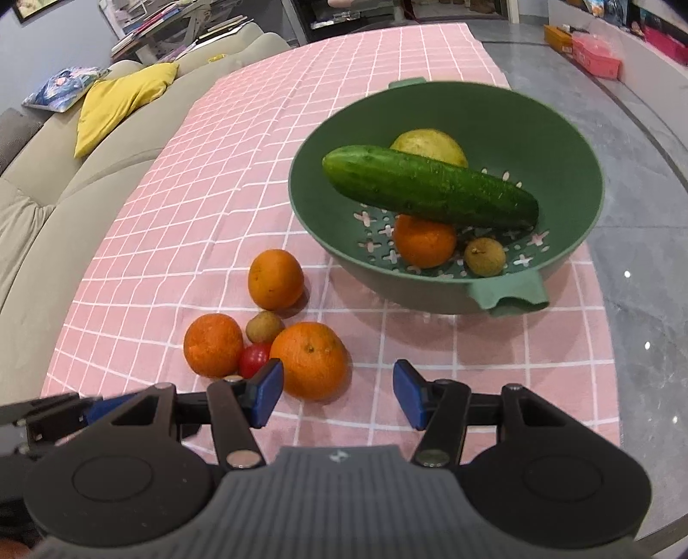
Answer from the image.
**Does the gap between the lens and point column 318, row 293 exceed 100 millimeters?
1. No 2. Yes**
2

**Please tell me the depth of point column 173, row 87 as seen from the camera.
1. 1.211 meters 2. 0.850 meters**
2

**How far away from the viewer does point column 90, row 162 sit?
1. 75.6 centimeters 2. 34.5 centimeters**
1

